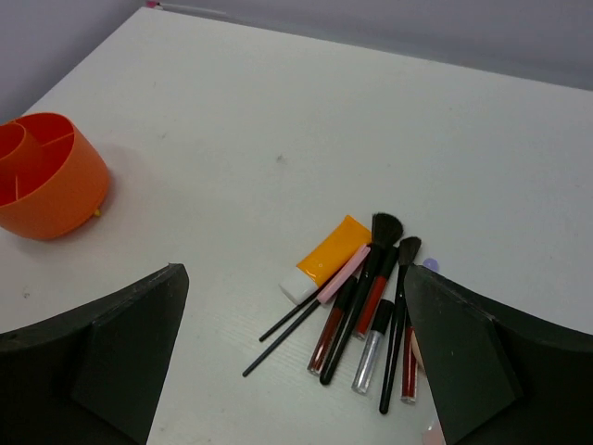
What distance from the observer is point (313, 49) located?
60.3 centimetres

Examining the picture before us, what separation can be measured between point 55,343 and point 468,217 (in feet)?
1.364

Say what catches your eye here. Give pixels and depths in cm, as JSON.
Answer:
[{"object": "makeup", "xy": [366, 311], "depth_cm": 36.1}]

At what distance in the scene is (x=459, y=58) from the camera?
573 millimetres

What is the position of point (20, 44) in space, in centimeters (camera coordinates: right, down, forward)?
(-47.3, -30.7, 62.7)

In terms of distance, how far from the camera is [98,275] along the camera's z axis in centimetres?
43.6

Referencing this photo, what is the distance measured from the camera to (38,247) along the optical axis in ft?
1.543

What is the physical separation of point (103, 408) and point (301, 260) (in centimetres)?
32.6

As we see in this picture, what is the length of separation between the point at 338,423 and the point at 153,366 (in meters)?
0.259

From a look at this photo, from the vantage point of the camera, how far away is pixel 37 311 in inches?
16.64

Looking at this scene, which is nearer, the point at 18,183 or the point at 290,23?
the point at 18,183

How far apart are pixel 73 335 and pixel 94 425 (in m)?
0.024

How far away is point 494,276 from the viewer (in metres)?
0.369

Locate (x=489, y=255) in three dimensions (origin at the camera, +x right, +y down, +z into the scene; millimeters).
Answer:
(207, 36, 381)

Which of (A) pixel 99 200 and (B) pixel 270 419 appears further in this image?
(A) pixel 99 200

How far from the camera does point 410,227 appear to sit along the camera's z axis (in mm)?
410

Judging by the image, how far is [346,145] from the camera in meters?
0.486

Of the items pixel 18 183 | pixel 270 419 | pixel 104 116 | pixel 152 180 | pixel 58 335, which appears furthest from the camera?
pixel 104 116
